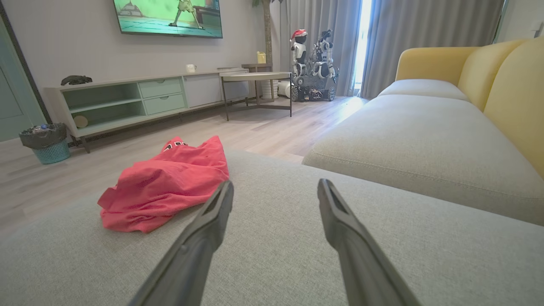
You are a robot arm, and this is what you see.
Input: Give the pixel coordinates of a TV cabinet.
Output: (128, 97)
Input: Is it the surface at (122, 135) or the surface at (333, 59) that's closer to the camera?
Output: The nearer to the camera, of the surface at (122, 135) and the surface at (333, 59), is the surface at (122, 135).
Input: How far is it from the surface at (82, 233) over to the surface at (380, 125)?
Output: Between the surface at (82, 233) and the surface at (380, 125), the distance is 0.79 m.
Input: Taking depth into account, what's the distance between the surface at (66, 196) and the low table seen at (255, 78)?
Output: The 3D distance between the surface at (66, 196) and the low table seen at (255, 78) comes to 1.72 m.
